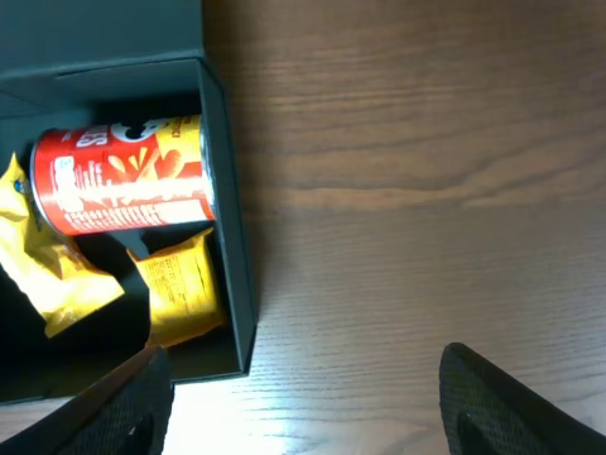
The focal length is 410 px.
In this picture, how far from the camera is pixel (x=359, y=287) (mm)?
~317 mm
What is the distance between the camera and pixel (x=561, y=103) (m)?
~0.31 m
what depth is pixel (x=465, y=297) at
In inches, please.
~13 in
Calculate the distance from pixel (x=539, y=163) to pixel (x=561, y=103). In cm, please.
~5 cm
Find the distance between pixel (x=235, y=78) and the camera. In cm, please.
~29 cm
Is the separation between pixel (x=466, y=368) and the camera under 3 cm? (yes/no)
no
